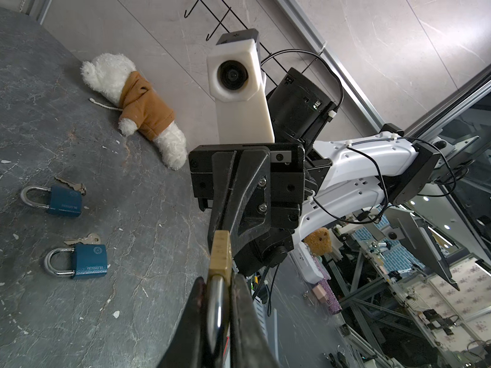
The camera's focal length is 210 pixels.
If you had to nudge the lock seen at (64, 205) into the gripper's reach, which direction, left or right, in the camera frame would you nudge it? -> Right
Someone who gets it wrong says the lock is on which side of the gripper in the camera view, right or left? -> Right
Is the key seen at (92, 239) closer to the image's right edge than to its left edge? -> No
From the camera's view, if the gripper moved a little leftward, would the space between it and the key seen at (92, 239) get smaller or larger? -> Smaller
